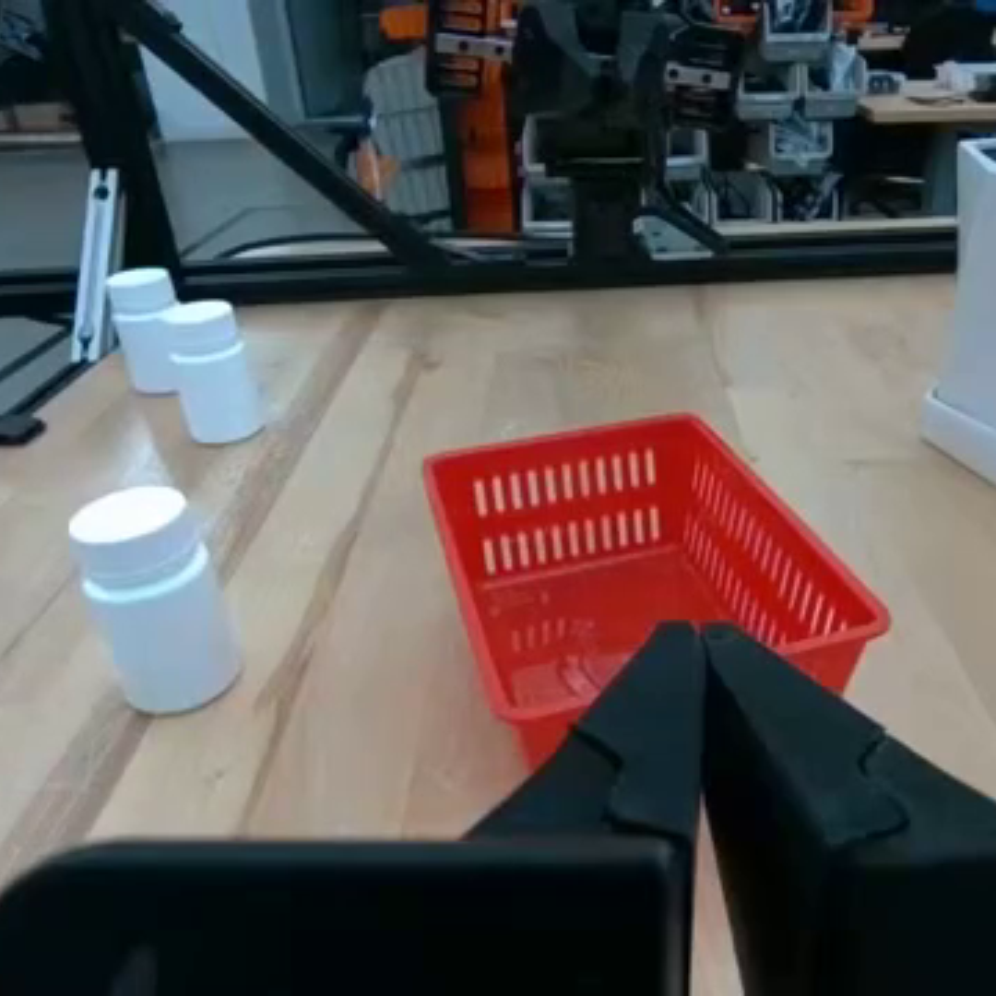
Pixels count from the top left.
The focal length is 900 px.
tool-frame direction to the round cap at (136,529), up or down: down
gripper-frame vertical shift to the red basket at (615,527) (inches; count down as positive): 3
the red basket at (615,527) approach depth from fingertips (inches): 10
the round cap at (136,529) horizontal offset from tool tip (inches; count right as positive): -6
